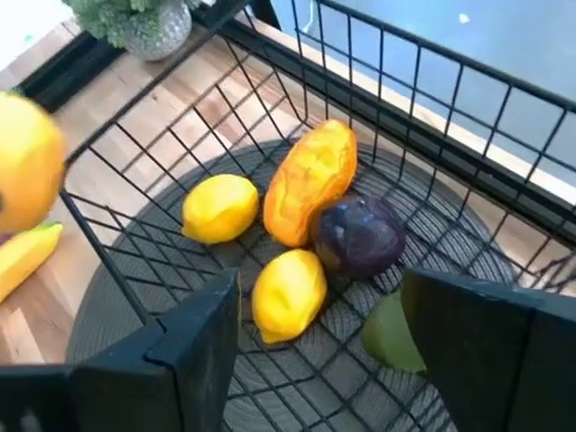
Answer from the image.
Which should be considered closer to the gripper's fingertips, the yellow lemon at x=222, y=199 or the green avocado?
The green avocado

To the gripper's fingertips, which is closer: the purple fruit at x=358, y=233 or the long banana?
The purple fruit

